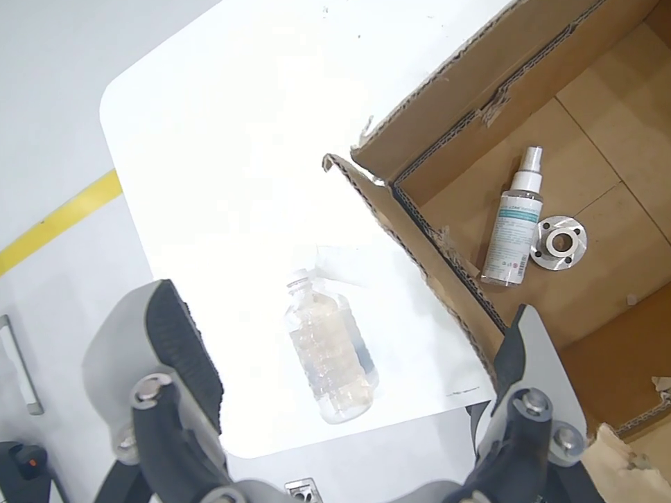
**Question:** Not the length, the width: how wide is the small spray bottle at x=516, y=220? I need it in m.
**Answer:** 0.039 m or so.

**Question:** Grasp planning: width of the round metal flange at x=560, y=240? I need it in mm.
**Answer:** 48 mm, roughly.

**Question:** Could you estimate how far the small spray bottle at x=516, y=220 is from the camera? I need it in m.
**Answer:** Close to 0.319 m.

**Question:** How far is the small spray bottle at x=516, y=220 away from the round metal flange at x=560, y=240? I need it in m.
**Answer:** That's roughly 0.060 m.

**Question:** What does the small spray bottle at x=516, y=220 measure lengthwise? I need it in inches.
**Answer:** close to 5.5 in

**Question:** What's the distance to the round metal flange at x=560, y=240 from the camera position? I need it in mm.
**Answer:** Estimated at 336 mm.

